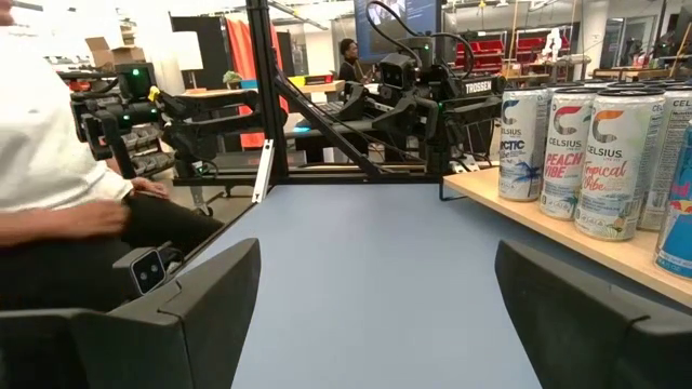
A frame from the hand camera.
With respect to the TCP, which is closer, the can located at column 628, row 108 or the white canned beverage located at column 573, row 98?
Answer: the can
